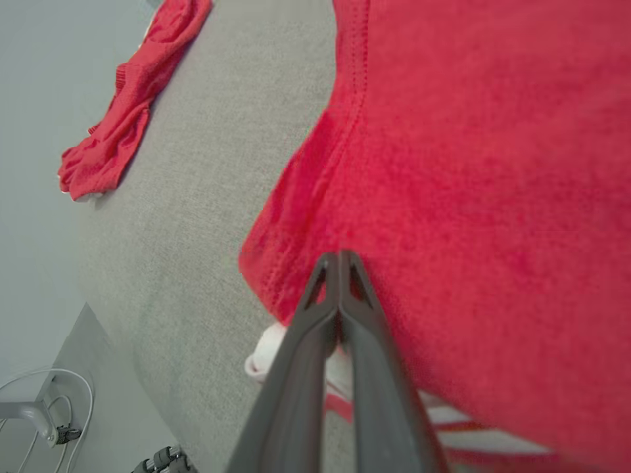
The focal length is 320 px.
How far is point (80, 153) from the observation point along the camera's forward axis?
35.5cm

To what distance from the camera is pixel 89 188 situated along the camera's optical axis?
334 mm

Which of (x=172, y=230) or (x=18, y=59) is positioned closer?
(x=172, y=230)

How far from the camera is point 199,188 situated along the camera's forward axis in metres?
0.222

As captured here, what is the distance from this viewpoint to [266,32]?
254 mm

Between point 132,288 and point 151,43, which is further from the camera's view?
point 151,43

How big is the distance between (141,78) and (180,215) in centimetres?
20.8

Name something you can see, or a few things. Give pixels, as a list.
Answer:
- garment (529,198)

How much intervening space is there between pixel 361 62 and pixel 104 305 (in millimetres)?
265

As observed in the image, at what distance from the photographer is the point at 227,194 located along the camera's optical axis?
0.659ft

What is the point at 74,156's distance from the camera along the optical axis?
0.355 meters

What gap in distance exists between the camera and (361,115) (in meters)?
0.125

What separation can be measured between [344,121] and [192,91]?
215 mm

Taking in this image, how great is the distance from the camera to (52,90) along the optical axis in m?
0.798

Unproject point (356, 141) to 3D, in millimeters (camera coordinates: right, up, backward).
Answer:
(16, 37, -125)

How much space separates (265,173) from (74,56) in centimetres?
96.3

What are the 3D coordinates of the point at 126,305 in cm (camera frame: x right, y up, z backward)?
(-13.8, -5.0, -23.9)

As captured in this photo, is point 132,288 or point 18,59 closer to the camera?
point 132,288
